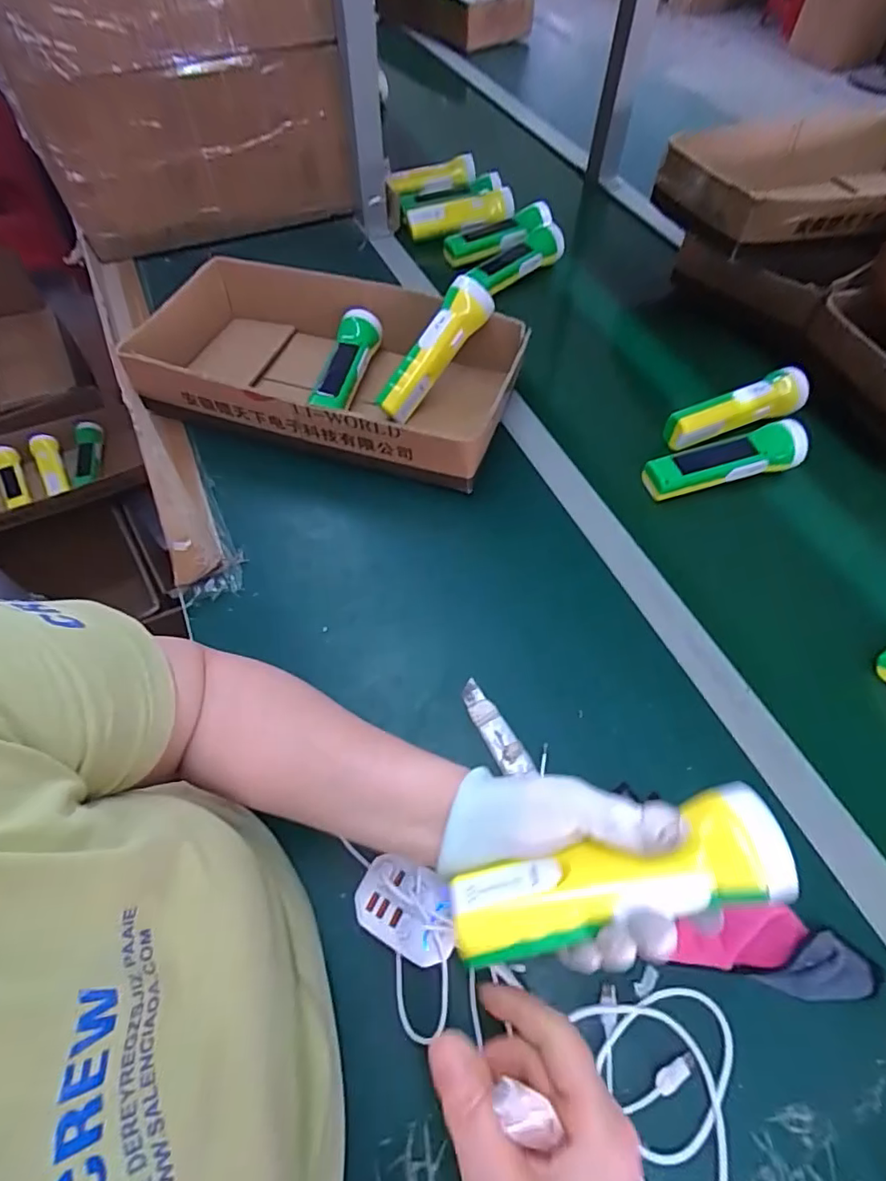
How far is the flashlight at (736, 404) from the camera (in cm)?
63.7
